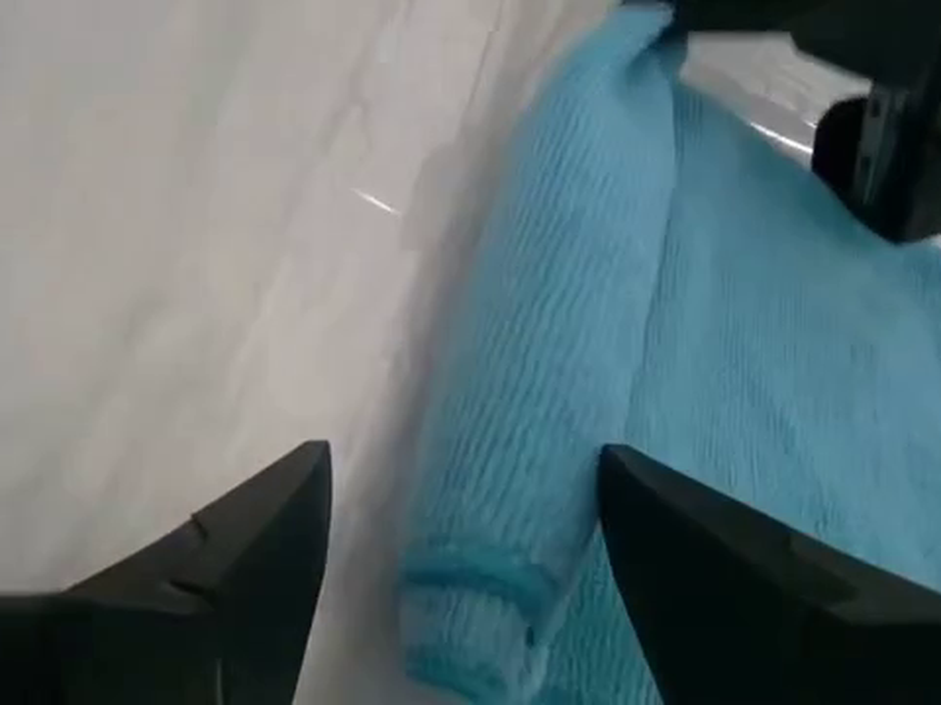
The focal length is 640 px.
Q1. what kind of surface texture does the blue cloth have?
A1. It has a ribbed texture with fine parallel lines.

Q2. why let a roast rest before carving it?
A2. so it keeps more of its juices

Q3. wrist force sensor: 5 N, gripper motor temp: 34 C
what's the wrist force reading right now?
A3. The wrist force sensor reads 5 N.

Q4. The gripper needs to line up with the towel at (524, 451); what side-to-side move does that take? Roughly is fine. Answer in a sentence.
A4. For the fingers to line up with the towel at (524, 451), the hand should shift 1 cm to the right.

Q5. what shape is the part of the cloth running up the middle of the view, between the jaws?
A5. It's a long, narrow strip.

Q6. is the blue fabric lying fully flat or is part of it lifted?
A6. partly lifted

